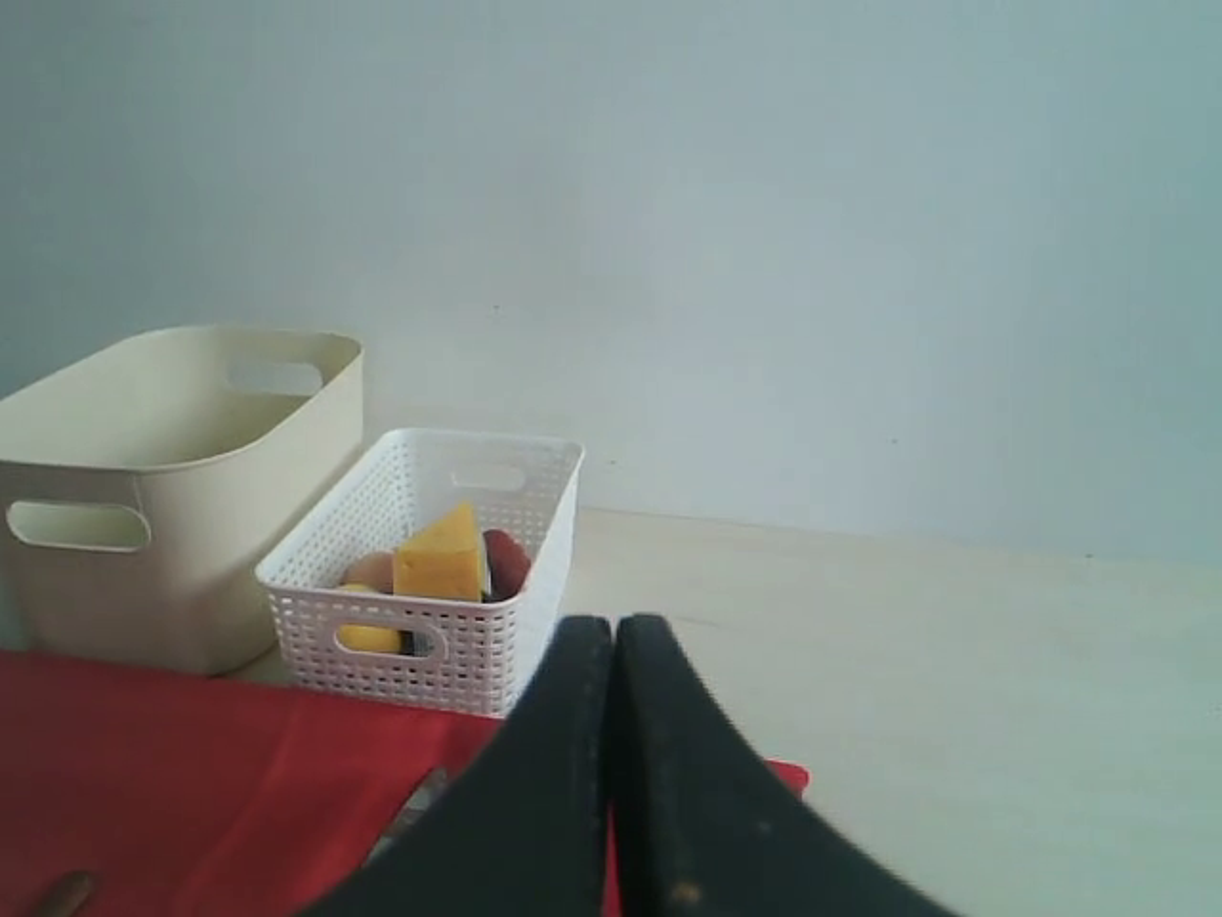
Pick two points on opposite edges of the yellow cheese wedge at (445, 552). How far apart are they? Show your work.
Real size ≈ 4.8 cm
Edges: (396, 552), (482, 552)
Size in the image = 482 - 396 = 86 px
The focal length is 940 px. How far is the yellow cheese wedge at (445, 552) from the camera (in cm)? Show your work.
Depth = focal length × real size / size in the image = 940 × 4.8 / 86 = 52.5 cm
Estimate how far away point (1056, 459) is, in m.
0.677
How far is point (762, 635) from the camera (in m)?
0.611
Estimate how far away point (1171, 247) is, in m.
0.602
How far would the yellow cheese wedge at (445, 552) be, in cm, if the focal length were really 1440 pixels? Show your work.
Depth = focal length × real size / size in the image = 1440 × 4.8 / 86 = 80.4 cm
